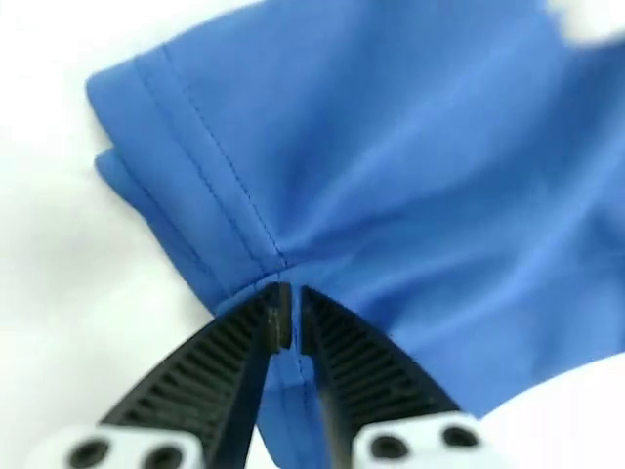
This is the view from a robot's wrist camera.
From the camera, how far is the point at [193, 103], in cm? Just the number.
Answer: 11.0
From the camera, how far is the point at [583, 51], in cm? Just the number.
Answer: 11.7
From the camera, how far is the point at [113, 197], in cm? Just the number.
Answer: 12.6
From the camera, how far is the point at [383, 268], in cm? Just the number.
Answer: 13.5
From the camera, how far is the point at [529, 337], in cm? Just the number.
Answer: 15.6
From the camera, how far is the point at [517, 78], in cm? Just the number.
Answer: 11.8
